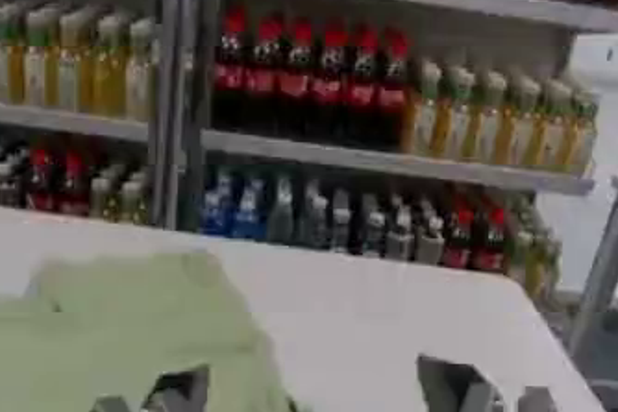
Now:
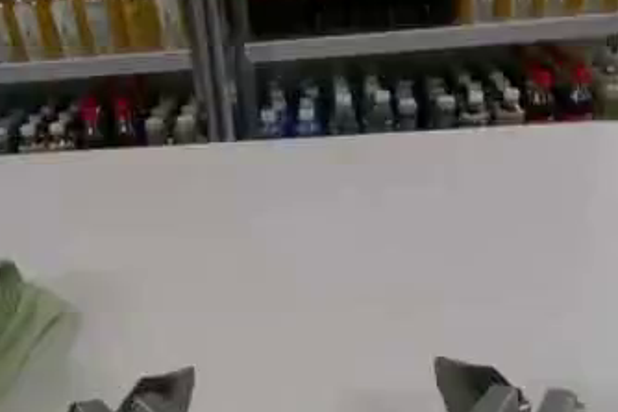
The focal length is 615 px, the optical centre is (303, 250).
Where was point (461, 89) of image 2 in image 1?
[392, 210]
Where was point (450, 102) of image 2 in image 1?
[380, 220]
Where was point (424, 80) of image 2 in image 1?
[361, 195]
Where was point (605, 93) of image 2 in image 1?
[516, 239]
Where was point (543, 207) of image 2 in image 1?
[433, 344]
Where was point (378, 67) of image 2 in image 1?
[321, 176]
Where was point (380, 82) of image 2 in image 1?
[320, 189]
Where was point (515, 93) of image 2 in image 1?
[439, 223]
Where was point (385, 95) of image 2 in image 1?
[323, 201]
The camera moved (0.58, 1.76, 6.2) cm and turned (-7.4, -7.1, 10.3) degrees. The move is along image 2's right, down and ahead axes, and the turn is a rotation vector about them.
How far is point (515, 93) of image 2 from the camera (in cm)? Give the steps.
In image 1: (439, 223)
Lens distortion: small
Corrected for the turn = (439, 223) rotated by (7.4, 7.1, -10.3) degrees = (510, 108)
Shift in y = 108 − 93 = 15 px
Pixels from centre = 108 − 250 = -142 px
Depth = (focal length × move down − pixels from centre × move ahead) ÷ shift = (615 × 1.76 − (-142) × 6.2) ÷ 15 = (1082.4 − (-880.4)) ÷ 15 = 1962.8 ÷ 15 = 130.9 cm
